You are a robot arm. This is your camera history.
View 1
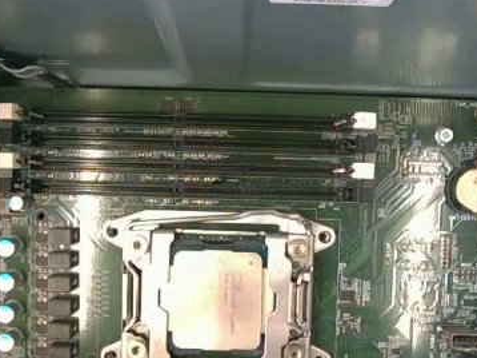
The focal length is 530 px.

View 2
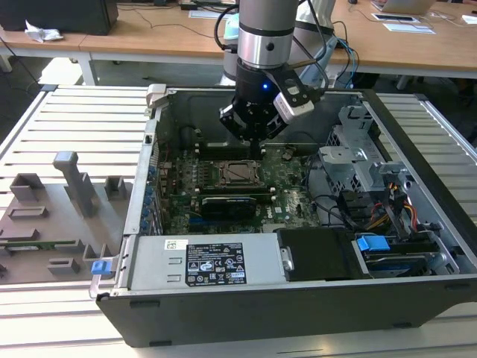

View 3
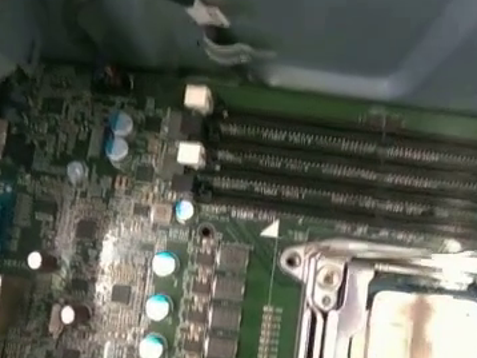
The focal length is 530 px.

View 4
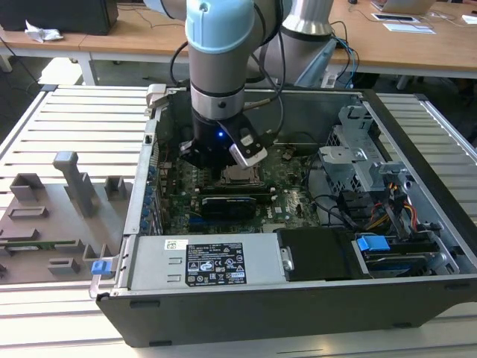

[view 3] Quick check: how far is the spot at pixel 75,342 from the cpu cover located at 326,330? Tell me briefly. Around 3.4 in.
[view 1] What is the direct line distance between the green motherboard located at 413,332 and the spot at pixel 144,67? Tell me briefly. 6.4 in
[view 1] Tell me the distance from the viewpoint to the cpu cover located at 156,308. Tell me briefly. Roughly 8.9 in.
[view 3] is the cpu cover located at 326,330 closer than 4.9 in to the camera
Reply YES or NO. NO
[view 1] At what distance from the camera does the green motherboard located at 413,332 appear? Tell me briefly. Around 9.2 in.
